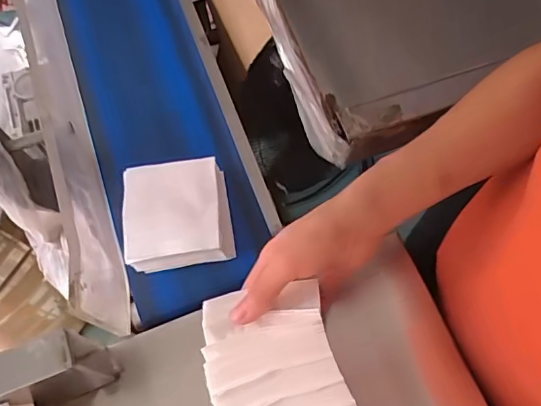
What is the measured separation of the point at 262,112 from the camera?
1.134 metres

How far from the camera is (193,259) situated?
0.494m

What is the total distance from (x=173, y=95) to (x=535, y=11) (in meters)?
0.757

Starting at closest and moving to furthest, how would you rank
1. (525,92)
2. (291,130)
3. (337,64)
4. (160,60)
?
(525,92) < (160,60) < (337,64) < (291,130)

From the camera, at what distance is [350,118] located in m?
0.461

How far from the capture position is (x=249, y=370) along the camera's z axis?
37.5cm

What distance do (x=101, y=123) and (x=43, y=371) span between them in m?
0.678

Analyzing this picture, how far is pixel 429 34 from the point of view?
3.494 ft

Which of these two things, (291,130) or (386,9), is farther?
(291,130)

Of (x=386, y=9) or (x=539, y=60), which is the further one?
(x=386, y=9)

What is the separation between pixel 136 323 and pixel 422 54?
2.849 feet

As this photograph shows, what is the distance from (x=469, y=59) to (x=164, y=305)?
903 millimetres

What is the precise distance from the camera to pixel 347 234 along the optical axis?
1.292 ft

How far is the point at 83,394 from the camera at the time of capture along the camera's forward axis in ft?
1.511

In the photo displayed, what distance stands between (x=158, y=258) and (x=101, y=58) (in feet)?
1.759

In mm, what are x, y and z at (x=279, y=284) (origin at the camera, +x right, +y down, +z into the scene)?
(8, 63, 389)

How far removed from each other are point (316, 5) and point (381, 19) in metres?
0.153

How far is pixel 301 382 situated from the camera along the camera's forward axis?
0.368m

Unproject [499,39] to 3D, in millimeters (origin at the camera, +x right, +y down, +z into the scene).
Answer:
(491, -350, 1070)

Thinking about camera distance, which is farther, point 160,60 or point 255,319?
point 160,60

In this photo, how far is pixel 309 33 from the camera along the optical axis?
0.995 meters

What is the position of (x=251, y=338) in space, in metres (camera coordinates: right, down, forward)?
(-0.014, 0.104, 0.389)

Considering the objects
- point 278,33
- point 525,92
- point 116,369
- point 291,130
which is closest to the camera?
point 525,92
